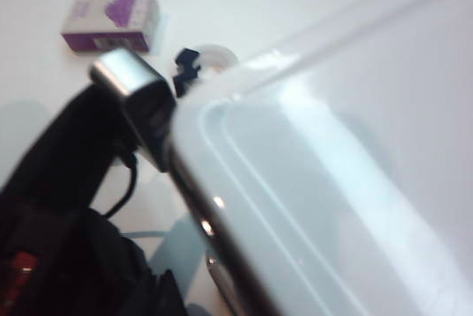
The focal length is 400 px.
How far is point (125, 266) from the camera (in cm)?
15.1
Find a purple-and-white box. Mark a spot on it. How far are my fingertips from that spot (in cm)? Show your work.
Where the fingertips would meet: at (159, 286), depth ≈ 9.6 cm
Purple-and-white box: at (105, 21), depth ≈ 34.4 cm
Ahead = object depth − fingertip depth = 34.4 − 9.6 = 24.8 cm
Right of the fingertips ≈ -7.0 cm
Down from the fingertips ≈ -13.1 cm
Distance = √(ahead² + right² + down²) = √(24.8² + (-7.0)² + (-13.1)²) = 28.9 cm
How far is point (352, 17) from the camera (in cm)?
12.3
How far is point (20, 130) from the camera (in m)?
0.325
